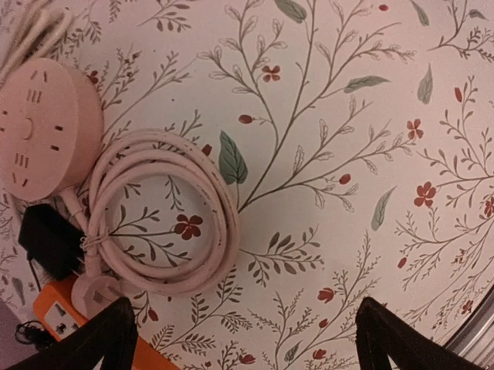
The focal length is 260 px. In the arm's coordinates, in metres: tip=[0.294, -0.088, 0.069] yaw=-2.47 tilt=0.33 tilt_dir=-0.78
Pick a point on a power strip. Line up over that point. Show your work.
Power strip: at (60, 319)
Going straight down, the gripper lands at: (250, 251)
Gap right in the picture ≈ -0.141 m
Gap up in the picture ≈ -0.057 m
Picture right, in the arm's axes = (cos(yaw), sin(yaw)) = (cos(-2.47), sin(-2.47)) = (-0.783, -0.622)
Picture up, in the arm's axes = (-sin(yaw), cos(yaw)) = (0.622, -0.783)
Move = gap right × picture right + gap up × picture up = -0.141 × (-0.783, -0.622) + (-0.057) × (0.622, -0.783) = (0.075, 0.132) m
New position = tip + move = (0.294, -0.088) + (0.075, 0.132) = (0.369, 0.044) m
Distance to move = √(0.075² + 0.132²) = 0.152 m
Already lined up (within 0.02 m)? 0.152 ≥ 0.02, so no
